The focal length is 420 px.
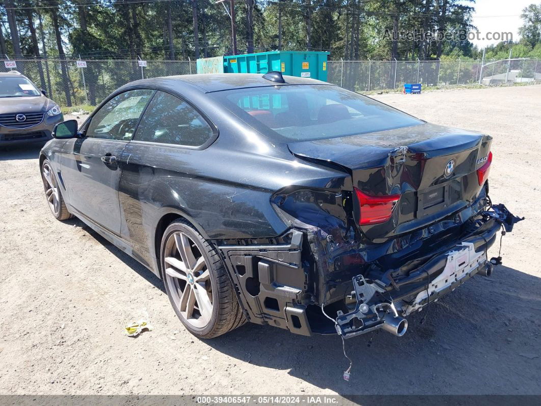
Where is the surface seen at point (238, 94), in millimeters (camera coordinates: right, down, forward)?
(-227, -756, 2922)

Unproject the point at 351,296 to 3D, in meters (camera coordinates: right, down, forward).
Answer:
(0.41, 0.47, 2.12)

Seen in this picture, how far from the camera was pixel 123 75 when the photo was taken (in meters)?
24.0

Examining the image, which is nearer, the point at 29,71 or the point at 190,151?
the point at 190,151

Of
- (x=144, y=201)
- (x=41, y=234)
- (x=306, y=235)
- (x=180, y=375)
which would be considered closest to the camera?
(x=306, y=235)

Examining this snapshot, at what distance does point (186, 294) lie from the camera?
2.87 m

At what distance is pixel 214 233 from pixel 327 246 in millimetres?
721

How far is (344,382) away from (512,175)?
17.0ft

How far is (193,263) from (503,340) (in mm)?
2081

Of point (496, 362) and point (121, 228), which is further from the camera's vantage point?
point (121, 228)

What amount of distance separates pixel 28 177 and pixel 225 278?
6.56 m

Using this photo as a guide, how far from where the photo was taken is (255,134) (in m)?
2.46

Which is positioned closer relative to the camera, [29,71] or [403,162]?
[403,162]

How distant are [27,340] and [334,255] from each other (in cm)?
228

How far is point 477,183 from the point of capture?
108 inches

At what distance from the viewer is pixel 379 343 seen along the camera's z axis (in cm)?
273

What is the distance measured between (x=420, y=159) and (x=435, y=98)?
21950 millimetres

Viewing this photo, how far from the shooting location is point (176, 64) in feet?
79.5

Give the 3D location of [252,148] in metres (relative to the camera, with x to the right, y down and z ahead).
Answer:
(-0.10, -0.31, 2.40)

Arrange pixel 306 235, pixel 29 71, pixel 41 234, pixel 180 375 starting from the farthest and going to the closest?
pixel 29 71
pixel 41 234
pixel 180 375
pixel 306 235

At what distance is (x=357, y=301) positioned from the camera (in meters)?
2.08

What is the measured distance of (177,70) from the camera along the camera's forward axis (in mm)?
24047

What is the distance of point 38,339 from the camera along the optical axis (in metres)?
2.89
